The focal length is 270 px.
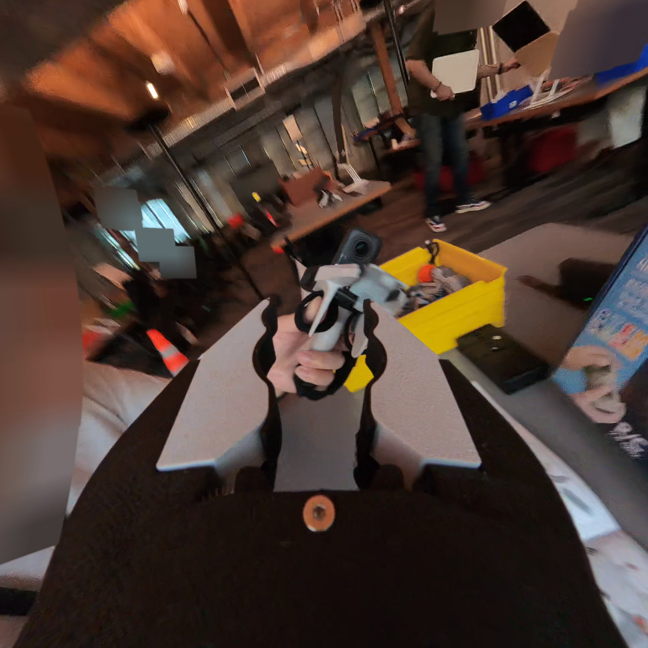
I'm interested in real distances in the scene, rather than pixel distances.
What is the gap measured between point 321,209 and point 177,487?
6.458ft

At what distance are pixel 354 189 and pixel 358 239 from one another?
5.706ft

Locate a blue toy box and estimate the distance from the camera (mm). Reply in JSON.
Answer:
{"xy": [624, 315], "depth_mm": 229}

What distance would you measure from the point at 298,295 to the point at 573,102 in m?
2.43

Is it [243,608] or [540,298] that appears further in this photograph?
[540,298]

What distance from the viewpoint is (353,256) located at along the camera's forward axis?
1.044 ft

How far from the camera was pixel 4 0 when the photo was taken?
1767mm

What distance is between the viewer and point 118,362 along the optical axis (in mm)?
2590

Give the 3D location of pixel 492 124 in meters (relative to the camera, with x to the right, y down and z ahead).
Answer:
(1.284, -1.518, 2.071)

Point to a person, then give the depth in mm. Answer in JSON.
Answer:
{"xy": [441, 140], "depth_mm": 2536}

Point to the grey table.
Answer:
[561,252]

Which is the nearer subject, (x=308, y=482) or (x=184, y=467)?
(x=184, y=467)

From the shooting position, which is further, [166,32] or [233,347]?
[166,32]

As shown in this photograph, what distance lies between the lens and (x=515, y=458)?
6.3cm

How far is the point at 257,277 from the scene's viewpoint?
443.4 centimetres

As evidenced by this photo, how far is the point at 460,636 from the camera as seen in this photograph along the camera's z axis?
38mm

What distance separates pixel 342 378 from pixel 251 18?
697.8 centimetres

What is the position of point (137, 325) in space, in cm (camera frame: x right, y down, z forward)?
(-187.1, 1.5, 272.8)

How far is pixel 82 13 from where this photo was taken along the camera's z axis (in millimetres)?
2003

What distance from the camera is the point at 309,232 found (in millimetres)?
1583
